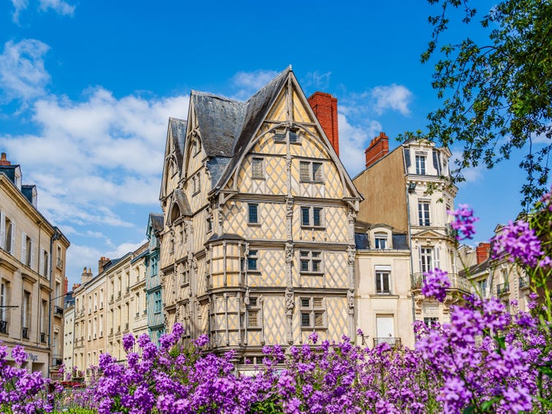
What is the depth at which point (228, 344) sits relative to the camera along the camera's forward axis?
25.0 meters

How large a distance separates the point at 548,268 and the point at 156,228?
1235 inches

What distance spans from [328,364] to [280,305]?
16963 millimetres

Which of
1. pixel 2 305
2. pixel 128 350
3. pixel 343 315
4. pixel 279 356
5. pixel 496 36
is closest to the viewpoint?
pixel 128 350

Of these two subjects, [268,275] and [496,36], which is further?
[268,275]

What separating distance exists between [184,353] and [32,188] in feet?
72.4

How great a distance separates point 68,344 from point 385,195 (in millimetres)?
34984

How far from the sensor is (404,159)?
3097cm

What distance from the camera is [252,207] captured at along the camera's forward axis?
26.9m

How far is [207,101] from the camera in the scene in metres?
30.2

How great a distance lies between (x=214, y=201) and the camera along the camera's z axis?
26523 millimetres

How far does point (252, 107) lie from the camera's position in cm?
3072

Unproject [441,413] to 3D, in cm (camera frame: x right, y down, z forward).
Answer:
(155, 194, 660)

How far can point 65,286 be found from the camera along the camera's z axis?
52.5 metres

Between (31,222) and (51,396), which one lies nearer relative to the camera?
(51,396)

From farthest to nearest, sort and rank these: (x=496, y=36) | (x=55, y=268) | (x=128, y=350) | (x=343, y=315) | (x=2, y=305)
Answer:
1. (x=55, y=268)
2. (x=343, y=315)
3. (x=2, y=305)
4. (x=496, y=36)
5. (x=128, y=350)

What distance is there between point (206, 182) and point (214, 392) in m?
21.2

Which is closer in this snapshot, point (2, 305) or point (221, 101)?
point (2, 305)

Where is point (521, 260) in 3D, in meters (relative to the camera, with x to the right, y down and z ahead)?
(1.26, 0.27, 3.60)

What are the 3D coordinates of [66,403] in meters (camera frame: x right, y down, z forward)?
(-5.28, 4.96, 17.61)

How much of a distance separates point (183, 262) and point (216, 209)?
424cm

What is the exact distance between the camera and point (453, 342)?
3.60m

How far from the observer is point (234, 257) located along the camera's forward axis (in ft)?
84.6
